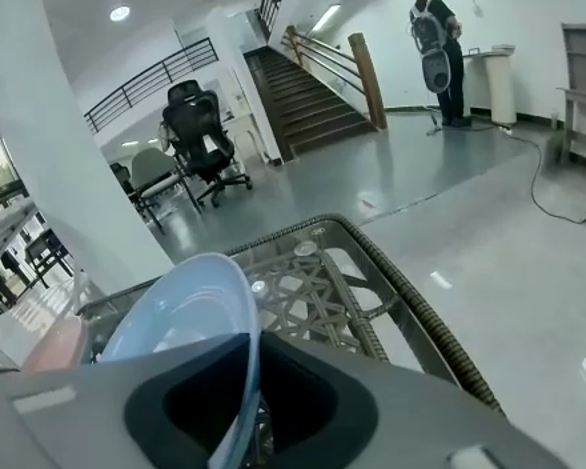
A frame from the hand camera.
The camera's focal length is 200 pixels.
Estimate how far from the lens pixel <144, 121> is.
A. 653 cm
B. 980 cm
C. 290 cm
D. 435 cm
D
What distance is pixel <321, 157> from the camera at?
A. 208 cm
B. 306 cm
C. 141 cm
D. 451 cm
A
Would you say pixel <267, 140> sits under 460 cm away from the camera?
A. No
B. Yes
B
How much distance separates the camera from pixel <172, 81>?
A. 421 cm
B. 275 cm
C. 646 cm
A
What's the range from the camera to pixel <350, 313>?
A. 19 cm
B. 7 cm
C. 11 cm
A
Looking at this photo, what's the depth of pixel <177, 123>?
A. 90 cm
B. 140 cm
B
